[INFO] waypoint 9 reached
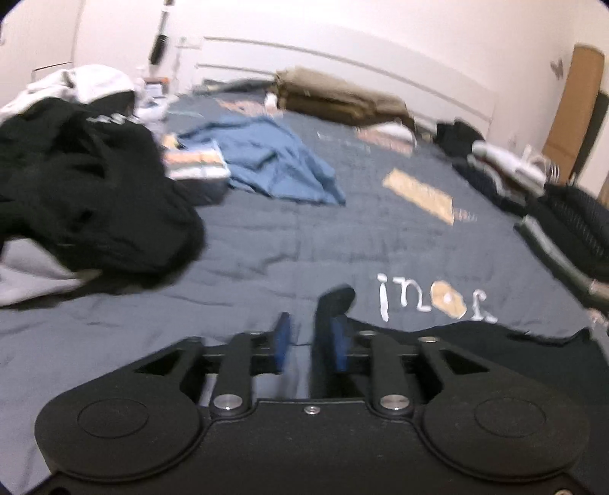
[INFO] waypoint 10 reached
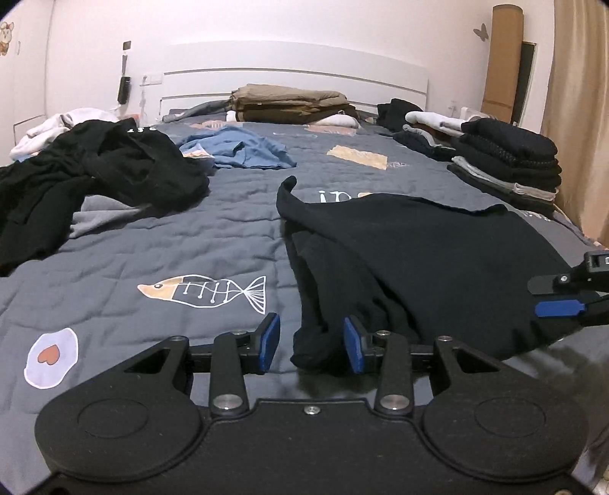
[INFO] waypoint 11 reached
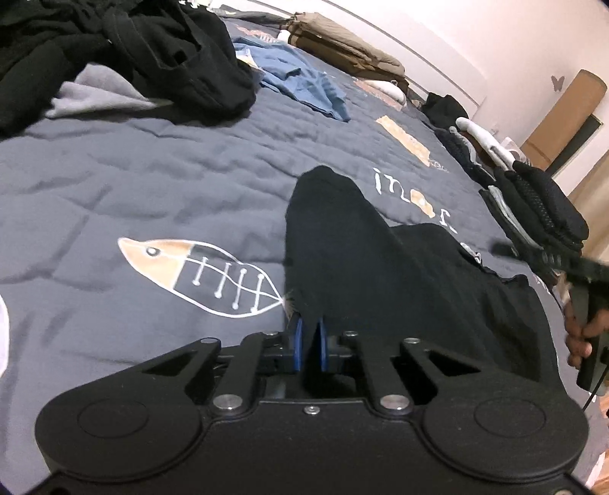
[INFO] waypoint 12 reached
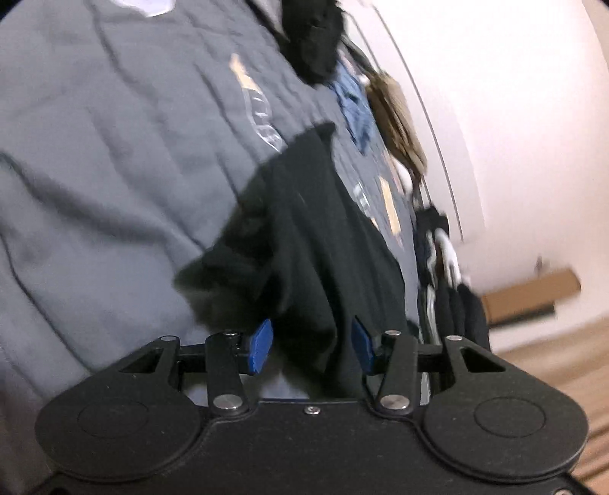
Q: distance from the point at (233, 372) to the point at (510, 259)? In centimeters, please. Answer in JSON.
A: {"result_cm": 244.9}
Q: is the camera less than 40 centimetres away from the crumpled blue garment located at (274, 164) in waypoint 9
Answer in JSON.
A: {"result": false}
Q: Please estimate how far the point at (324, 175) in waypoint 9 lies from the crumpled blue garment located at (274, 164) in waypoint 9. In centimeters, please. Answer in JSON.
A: {"result_cm": 9.2}
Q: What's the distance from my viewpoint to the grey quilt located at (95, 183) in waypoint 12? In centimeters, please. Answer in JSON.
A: {"result_cm": 9.7}
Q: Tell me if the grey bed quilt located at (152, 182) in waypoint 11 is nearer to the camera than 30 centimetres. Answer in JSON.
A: {"result": true}
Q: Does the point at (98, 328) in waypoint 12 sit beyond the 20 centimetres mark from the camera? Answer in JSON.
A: {"result": false}
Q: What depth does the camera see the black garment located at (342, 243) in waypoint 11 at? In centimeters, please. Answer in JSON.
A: {"result_cm": 22.8}
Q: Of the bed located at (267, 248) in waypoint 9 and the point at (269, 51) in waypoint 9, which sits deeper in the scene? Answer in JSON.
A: {"result": "point at (269, 51) in waypoint 9"}
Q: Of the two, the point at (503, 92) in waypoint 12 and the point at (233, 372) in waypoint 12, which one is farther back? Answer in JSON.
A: {"result": "point at (503, 92) in waypoint 12"}
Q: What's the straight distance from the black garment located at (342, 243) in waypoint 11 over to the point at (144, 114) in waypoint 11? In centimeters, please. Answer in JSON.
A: {"result_cm": 24.1}
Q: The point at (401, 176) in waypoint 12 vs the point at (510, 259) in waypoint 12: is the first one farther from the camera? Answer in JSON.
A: {"result": false}
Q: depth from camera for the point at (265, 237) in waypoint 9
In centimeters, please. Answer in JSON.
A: {"result_cm": 35.1}
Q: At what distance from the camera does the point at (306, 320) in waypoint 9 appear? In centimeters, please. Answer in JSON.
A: {"result_cm": 26.3}
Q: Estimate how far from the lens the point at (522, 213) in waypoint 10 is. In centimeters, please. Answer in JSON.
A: {"result_cm": 60.0}
